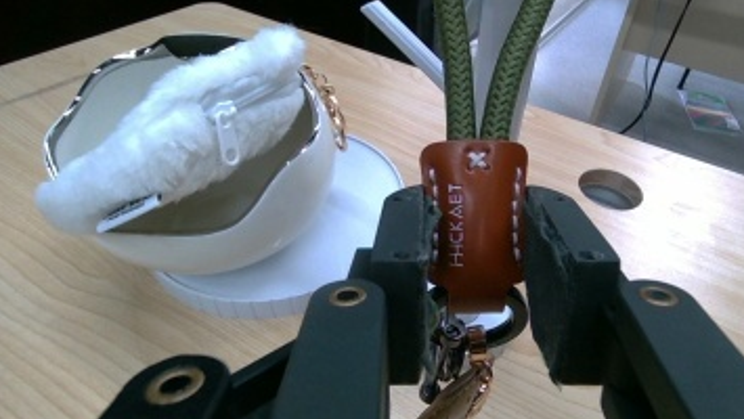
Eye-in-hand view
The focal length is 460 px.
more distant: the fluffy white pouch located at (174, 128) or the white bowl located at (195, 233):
white bowl
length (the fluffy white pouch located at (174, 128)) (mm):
114
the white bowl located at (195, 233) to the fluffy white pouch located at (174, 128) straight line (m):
0.055
